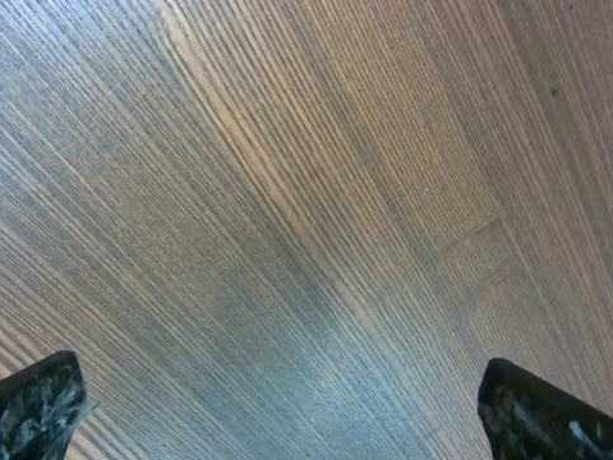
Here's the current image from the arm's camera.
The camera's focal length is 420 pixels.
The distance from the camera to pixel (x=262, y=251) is 0.194 meters.
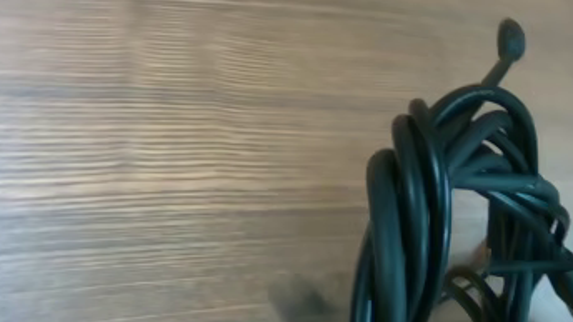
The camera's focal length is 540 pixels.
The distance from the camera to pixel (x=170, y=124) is 0.270 meters.
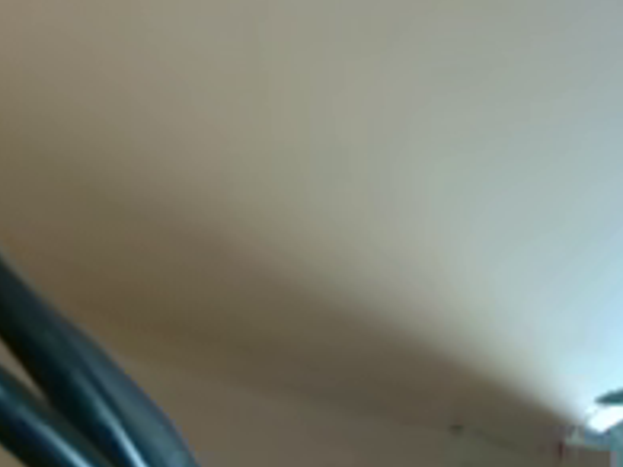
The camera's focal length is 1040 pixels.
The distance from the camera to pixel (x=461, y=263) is 0.675 meters.
